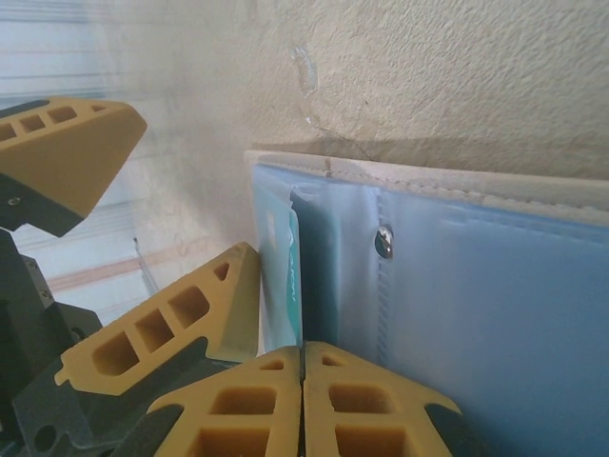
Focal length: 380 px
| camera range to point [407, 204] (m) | 0.08 |
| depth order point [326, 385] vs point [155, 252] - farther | point [155, 252] |
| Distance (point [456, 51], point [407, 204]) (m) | 0.03 |
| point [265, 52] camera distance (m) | 0.12 |
